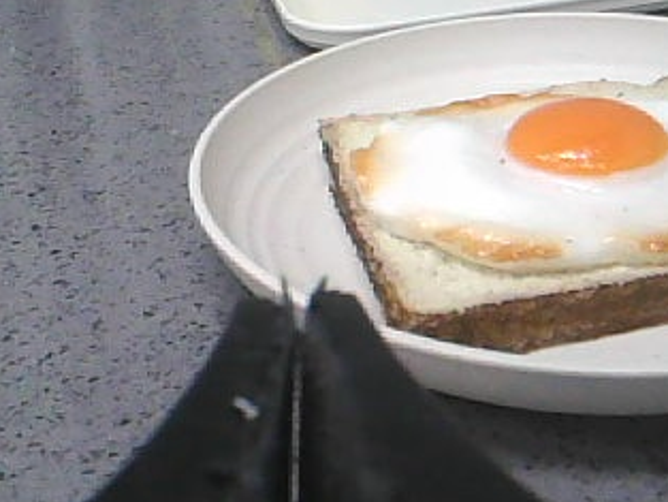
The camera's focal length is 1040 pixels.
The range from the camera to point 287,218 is 29.6 cm.
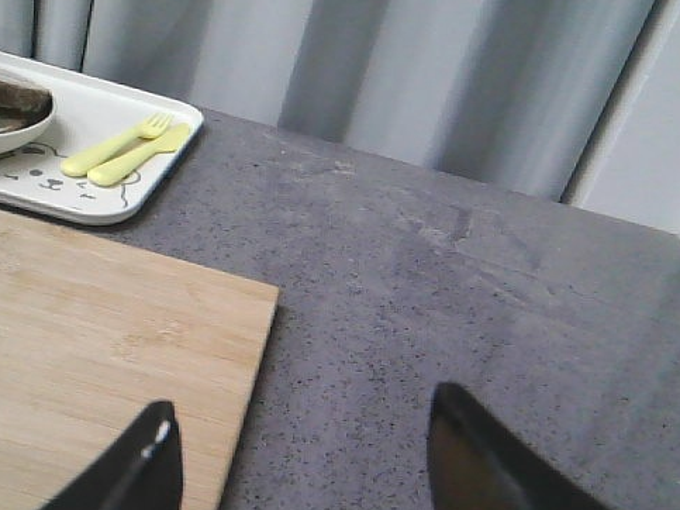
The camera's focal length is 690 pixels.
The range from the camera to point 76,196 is 50.6 cm.
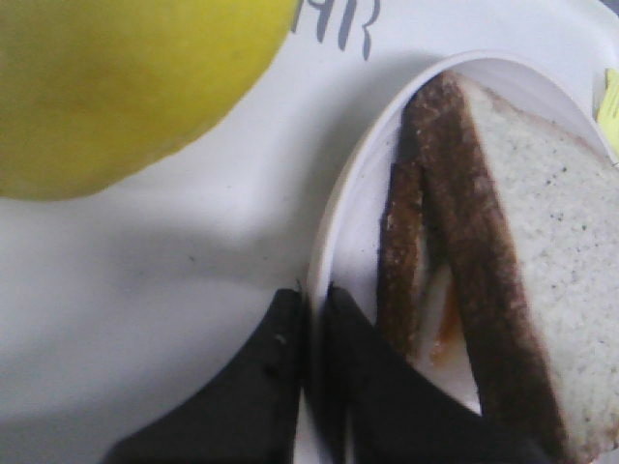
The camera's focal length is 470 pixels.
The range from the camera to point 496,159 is 14.0 cm.
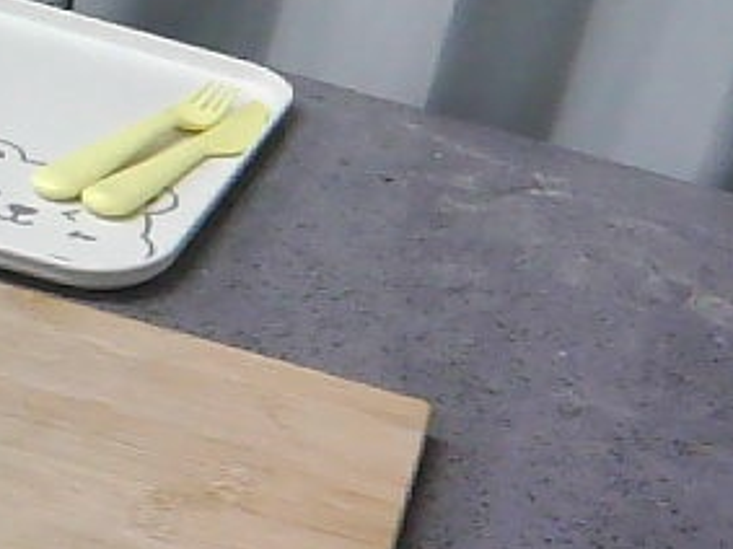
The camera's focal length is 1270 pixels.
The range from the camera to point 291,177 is 63.6 cm.
